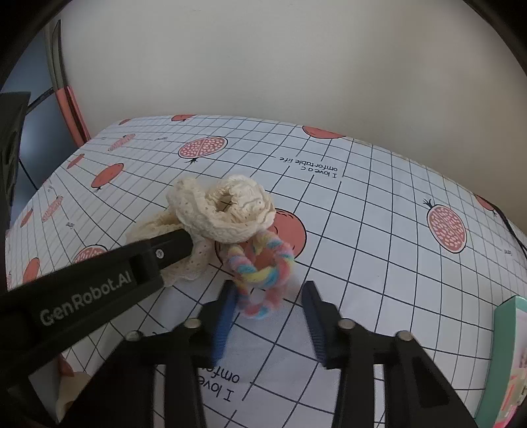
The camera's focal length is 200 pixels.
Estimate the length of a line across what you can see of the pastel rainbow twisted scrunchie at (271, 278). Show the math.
True size: about 4.9 cm
Edges: (254, 235), (273, 311)
Size in the image = sqrt((273 - 254)^2 + (311 - 235)^2) = 78 px
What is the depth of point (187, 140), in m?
0.276
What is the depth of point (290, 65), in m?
0.269
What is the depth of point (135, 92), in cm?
45.2
